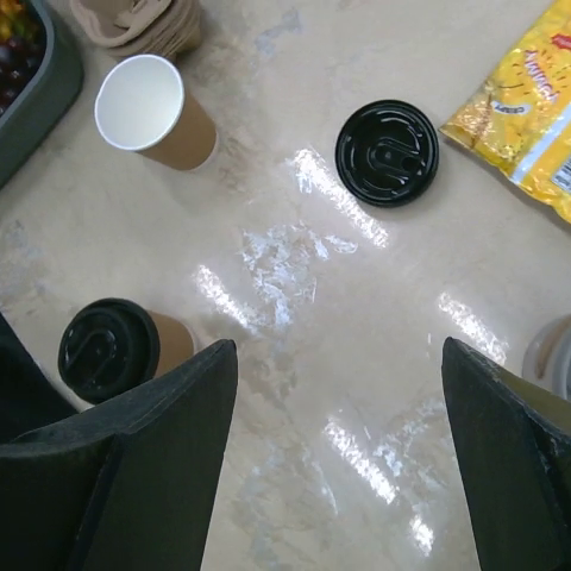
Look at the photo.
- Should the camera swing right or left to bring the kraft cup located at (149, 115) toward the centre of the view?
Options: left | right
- left
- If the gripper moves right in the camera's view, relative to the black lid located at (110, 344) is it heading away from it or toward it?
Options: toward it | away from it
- away from it
